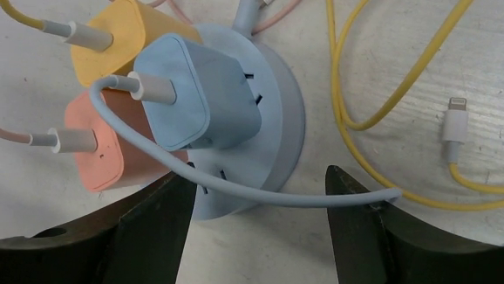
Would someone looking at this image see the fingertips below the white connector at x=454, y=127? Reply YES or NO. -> YES
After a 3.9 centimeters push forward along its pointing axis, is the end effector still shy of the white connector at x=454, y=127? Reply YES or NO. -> NO
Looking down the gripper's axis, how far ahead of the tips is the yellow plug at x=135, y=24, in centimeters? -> Approximately 3.6 centimeters
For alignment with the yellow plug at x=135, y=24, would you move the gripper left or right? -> Left
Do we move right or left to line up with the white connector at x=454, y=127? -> Right
